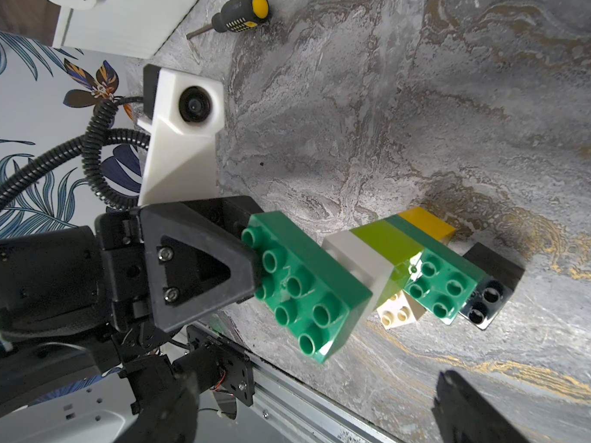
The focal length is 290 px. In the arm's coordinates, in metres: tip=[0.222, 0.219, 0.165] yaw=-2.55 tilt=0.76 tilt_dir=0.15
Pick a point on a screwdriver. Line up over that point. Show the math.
Screwdriver: at (246, 10)
Going straight down, the gripper lands at: (435, 294)
Error right in the image ≈ -0.205 m
Error up in the image ≈ 0.210 m
Image right, in the arm's axes = (cos(yaw), sin(yaw)) = (cos(-2.55), sin(-2.55)) = (-0.830, -0.558)
Image up, in the arm's axes = (-sin(yaw), cos(yaw)) = (0.558, -0.830)
Move = error right * image right + error up * image up = -0.205 * (-0.830, -0.558) + 0.210 * (0.558, -0.830) = (0.287, -0.060) m
Target = tip + move = (0.222, 0.219) + (0.287, -0.060) = (0.509, 0.159) m
Distance to move = sqrt(0.287^2 + (-0.060)^2) = 0.293 m
Lined up before the move (within 0.02 m)? 0.293 >= 0.02, so no
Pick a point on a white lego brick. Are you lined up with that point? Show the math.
White lego brick: at (370, 268)
Going straight down, the gripper lands at: (435, 294)
Error right in the image ≈ -0.013 m
Error up in the image ≈ 0.024 m
Image right, in the arm's axes = (cos(yaw), sin(yaw)) = (cos(-2.55), sin(-2.55)) = (-0.830, -0.558)
Image up, in the arm's axes = (-sin(yaw), cos(yaw)) = (0.558, -0.830)
Move = error right * image right + error up * image up = -0.013 * (-0.830, -0.558) + 0.024 * (0.558, -0.830) = (0.024, -0.013) m
Target = tip + move = (0.222, 0.219) + (0.024, -0.013) = (0.246, 0.206) m
Distance to move = sqrt(0.024^2 + (-0.013)^2) = 0.027 m
Lined up (within 0.02 m)? 0.027 >= 0.02, so no
